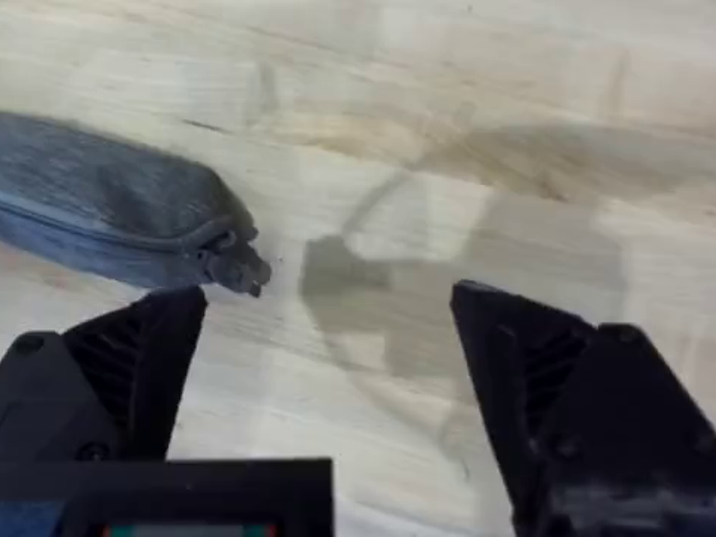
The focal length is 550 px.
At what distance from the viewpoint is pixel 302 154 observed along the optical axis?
1.141 feet

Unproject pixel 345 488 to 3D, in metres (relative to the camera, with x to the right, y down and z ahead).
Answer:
(-0.009, 0.150, 0.374)

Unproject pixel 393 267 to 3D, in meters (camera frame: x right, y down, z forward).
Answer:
(0.022, -0.001, 0.350)

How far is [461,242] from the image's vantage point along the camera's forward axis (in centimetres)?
34.2

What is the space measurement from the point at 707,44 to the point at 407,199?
182mm

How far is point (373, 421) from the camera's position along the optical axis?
1.199 ft

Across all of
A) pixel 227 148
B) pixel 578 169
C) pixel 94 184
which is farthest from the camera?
pixel 227 148

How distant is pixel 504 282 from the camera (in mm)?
342

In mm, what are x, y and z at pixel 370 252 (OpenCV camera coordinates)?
(8, -10, 351)

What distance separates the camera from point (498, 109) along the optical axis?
32.8 centimetres

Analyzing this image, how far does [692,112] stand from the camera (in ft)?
1.03

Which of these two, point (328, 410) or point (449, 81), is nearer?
point (449, 81)

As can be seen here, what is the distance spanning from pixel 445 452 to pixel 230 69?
28.5 centimetres

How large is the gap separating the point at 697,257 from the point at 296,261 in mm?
237

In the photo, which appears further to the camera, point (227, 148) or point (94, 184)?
point (227, 148)

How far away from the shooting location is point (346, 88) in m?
0.34

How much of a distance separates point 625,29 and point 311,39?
181 millimetres

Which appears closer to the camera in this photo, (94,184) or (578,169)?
(94,184)

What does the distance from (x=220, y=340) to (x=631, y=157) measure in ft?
0.92

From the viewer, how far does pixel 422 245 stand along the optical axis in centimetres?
34.6

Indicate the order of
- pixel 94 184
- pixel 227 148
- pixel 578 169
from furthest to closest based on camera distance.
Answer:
pixel 227 148 → pixel 578 169 → pixel 94 184

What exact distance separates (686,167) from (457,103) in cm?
13.3

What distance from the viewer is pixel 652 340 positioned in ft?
1.10
